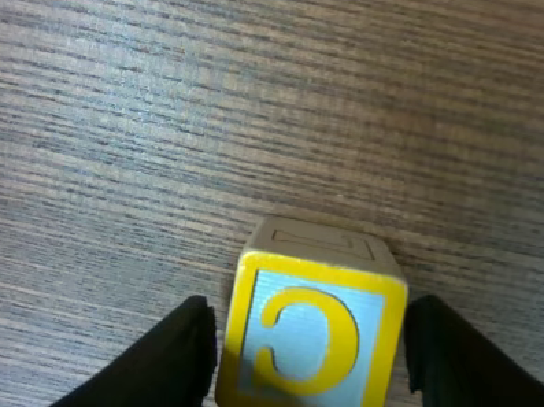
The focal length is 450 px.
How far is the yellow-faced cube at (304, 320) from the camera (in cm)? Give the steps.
Actual span ≈ 3.2 cm
Endpoints: (230, 308), (397, 337)
Apparent span = √((397 - 230)² + (337 - 308)²) = 169 px
Depth = focal length · actual span / apparent span = 450 · 3.2 / 169 = 8.5 cm
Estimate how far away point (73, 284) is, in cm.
11.0
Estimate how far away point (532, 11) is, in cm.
10.5
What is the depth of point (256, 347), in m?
0.085
